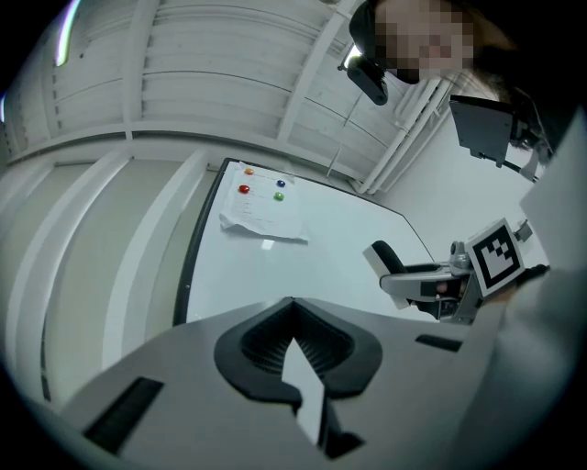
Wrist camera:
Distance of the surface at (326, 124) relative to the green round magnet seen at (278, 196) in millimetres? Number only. 1531
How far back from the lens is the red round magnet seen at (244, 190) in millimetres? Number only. 358
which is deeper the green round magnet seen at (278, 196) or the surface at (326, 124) surface at (326, 124)
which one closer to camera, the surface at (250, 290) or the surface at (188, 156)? surface at (250, 290)
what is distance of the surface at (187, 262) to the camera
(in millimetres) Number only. 199
